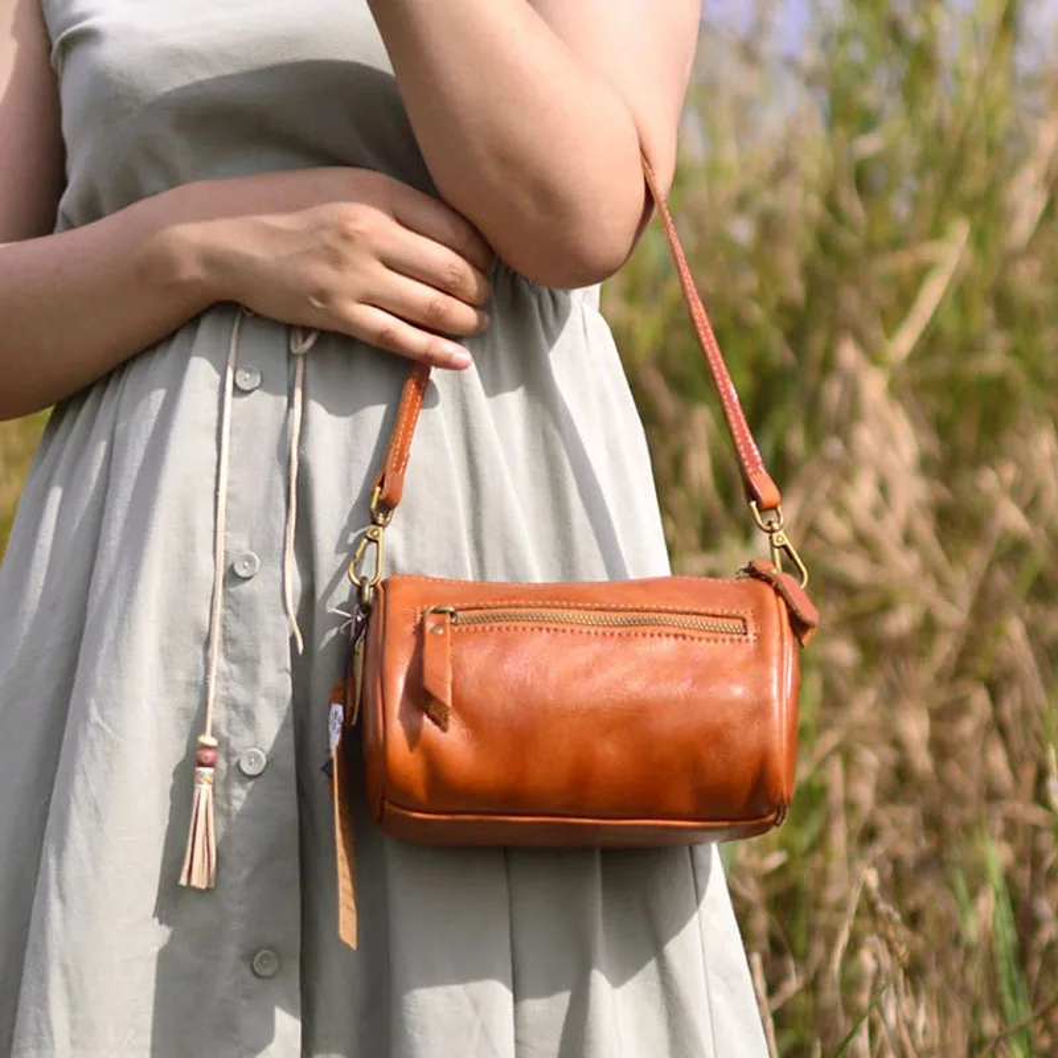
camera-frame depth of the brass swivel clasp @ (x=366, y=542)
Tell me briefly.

Roughly 1.134 metres from the viewpoint.

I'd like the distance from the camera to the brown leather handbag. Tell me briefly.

Maybe 1.090 metres.

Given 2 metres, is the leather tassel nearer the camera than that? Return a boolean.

True

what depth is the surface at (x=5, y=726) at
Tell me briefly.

1.191 metres, roughly.

